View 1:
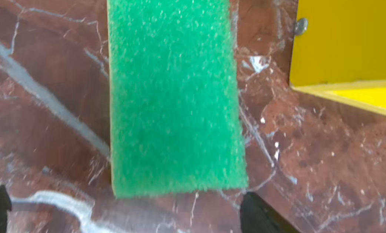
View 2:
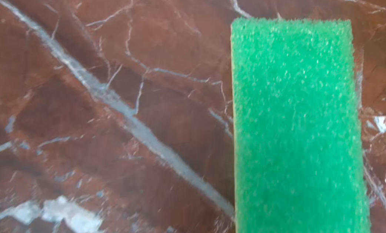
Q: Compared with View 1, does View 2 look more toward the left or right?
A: left
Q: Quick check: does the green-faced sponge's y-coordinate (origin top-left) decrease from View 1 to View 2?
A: no
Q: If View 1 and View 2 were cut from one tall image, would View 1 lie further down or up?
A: down
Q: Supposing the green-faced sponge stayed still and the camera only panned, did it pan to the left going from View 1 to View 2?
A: yes
